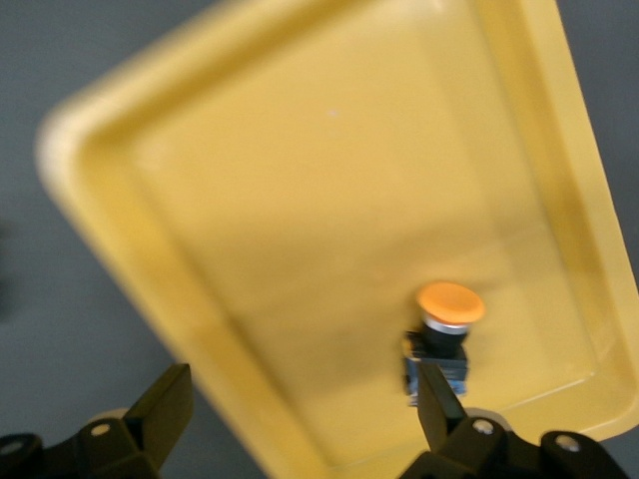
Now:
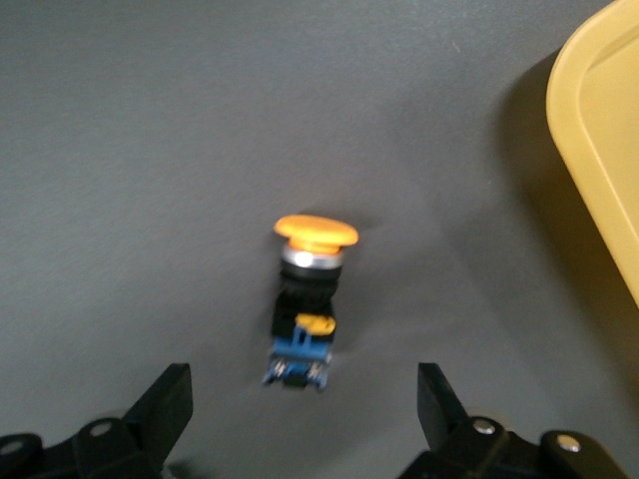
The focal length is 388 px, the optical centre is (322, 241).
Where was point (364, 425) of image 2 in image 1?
[15, 380]
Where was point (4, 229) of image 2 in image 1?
out of view
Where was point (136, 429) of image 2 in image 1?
on the gripper
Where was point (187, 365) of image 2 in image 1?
on the gripper
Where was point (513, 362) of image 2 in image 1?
[124, 353]
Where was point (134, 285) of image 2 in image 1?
out of view
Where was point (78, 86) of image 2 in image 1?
out of view
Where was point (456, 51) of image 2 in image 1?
[27, 104]
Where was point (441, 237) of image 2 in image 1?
[46, 251]
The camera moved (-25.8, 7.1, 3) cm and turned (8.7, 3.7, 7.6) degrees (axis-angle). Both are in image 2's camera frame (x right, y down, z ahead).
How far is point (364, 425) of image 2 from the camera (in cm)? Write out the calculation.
Match in image 1: (15, 380)
Lens distortion: small
Corrected for the turn = (15, 380) rotated by (-8.7, -3.7, -7.6) degrees = (-27, 510)
Parallax in x = -27 - 364 = -391 px
Pixels from centre = -27 - 322 = -349 px
Depth = (focal length × move right - pixels from centre × move ahead) / parallax = (388 × (-25.8) - (-349) × 3) / (-391) = (-10010.4 - (-1047)) / (-391) = -8963.4 / (-391) = 22.9 cm
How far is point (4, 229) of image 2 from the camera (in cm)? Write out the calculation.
Match in image 1: out of view, so can't triangulate
Depth ≈ 19.1 cm
